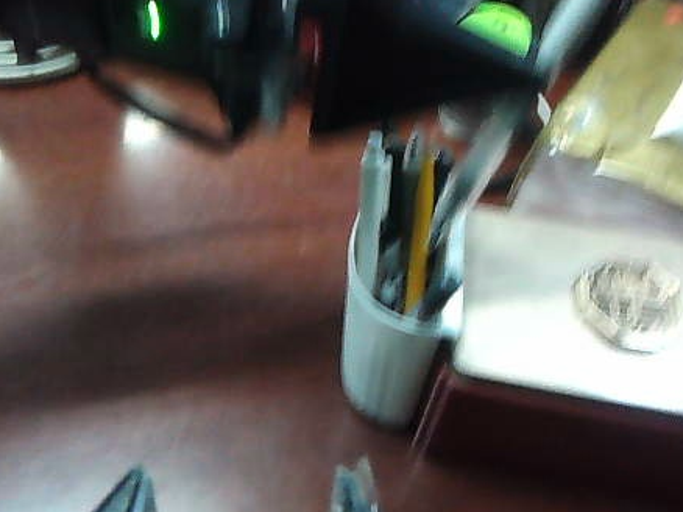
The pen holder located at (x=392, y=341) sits 225mm from the gripper's fingertips.
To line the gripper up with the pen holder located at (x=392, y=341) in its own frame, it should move 45mm to the right and 132mm down.
